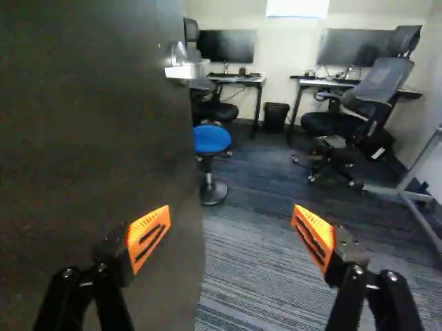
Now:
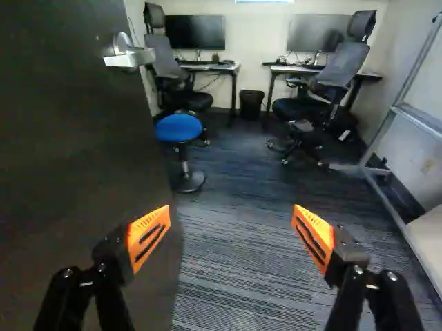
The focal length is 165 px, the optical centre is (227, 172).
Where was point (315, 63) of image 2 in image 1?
[346, 78]
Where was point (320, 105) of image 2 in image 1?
[355, 121]
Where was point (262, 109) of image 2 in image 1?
[286, 122]
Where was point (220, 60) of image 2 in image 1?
[247, 73]
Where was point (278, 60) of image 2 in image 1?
[307, 74]
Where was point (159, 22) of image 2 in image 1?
[192, 36]
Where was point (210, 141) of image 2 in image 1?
[233, 152]
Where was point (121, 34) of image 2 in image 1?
[179, 44]
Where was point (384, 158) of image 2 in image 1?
[424, 183]
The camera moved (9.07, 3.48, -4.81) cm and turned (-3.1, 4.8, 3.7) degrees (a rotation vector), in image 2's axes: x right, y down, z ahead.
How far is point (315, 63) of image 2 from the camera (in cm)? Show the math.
In image 1: (346, 78)
Lens distortion: small
With the camera's turn undone = (346, 78) rotated by (3.1, -4.8, -3.7) degrees = (323, 64)
Disparity in x = 323 - 315 = 8 px, too small to triangulate
Estimated depth ~ 213.2 cm
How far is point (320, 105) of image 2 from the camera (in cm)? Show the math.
In image 1: (355, 121)
Lens distortion: small
With the camera's turn undone = (355, 121) rotated by (3.1, -4.8, -3.7) degrees = (333, 107)
Disparity in x = 333 - 320 = 13 px
Pixels from centre = 333 - 227 = 106 px
Depth = (focal length * move right - pixels from centre * move ahead) / disparity = (165 * 9.07 - 106 * (-4.81)) / 13 = (1496.55 - (-509.86)) / 13 = 2006.41 / 13 = 154.3 cm
